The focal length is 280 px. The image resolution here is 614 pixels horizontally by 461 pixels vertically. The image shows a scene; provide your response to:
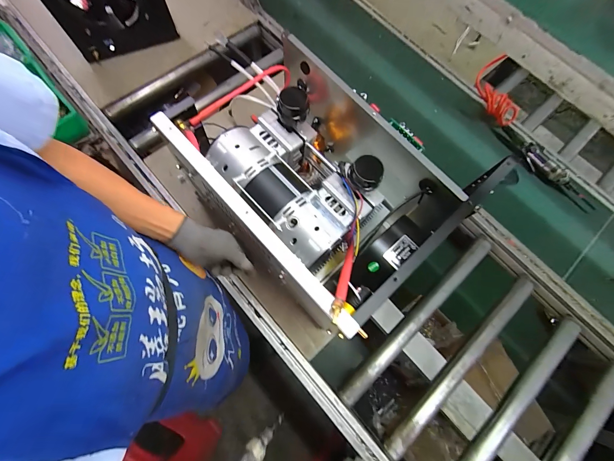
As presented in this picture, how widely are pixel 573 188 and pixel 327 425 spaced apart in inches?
47.51

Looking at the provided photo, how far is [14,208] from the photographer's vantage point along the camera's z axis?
0.19 m

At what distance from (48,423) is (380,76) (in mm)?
1068

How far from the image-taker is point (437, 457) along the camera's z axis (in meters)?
1.01

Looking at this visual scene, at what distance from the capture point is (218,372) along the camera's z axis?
536 mm

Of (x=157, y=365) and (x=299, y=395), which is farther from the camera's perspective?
(x=299, y=395)

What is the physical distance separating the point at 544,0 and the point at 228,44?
2.154ft

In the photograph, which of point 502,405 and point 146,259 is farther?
point 502,405

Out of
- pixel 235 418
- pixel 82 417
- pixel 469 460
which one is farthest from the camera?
pixel 235 418

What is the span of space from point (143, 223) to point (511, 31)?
72.7 centimetres

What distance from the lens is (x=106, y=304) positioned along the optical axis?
0.824 feet

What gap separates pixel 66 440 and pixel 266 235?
1.008ft

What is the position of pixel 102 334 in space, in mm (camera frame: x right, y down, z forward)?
(-179, 91, 245)

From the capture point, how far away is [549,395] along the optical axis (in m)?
1.37

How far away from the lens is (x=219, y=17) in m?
1.07

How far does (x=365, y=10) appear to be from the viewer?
1.09m

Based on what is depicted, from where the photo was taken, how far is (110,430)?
0.24 m

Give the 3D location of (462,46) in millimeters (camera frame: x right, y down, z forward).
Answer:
(600, -707, 1077)

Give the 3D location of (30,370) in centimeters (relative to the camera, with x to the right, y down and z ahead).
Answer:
(-18.1, 9.1, 18.3)

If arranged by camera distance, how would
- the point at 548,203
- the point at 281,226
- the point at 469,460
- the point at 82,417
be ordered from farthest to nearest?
the point at 548,203 > the point at 469,460 > the point at 281,226 > the point at 82,417

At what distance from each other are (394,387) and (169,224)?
1.20 m

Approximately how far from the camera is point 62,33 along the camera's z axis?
105.2 centimetres

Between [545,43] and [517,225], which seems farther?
[517,225]
